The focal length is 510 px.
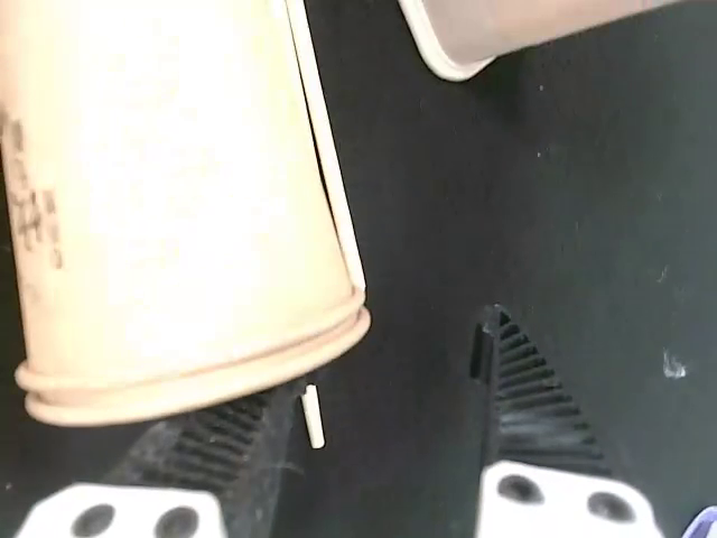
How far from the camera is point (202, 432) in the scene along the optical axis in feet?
0.301

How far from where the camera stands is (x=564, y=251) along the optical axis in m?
0.239

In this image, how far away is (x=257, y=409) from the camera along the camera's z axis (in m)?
0.099

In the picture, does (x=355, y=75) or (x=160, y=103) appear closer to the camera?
(x=160, y=103)

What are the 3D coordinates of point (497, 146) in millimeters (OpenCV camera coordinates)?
(61, -48, 212)

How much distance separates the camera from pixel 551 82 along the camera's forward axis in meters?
0.225

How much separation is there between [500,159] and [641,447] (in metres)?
0.193

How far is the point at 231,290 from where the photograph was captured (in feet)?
0.294

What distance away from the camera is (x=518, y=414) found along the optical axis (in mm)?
95

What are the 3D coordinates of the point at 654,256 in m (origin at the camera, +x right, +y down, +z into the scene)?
(0.165, -0.003, 0.278)

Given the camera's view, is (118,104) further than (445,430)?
No

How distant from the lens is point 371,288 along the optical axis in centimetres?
18.7

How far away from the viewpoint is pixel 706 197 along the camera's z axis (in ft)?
0.985

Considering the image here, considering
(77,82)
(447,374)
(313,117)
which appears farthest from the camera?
(447,374)

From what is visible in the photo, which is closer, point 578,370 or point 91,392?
point 91,392

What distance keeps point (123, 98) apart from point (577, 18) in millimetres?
124

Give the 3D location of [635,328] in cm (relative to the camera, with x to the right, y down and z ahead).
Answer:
(15.3, 3.6, 27.5)

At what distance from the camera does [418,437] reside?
0.205m

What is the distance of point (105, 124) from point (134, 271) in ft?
0.081

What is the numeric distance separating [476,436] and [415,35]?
0.165 m

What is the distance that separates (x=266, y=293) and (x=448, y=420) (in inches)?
5.71

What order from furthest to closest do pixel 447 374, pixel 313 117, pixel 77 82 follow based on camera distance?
pixel 447 374 > pixel 313 117 > pixel 77 82
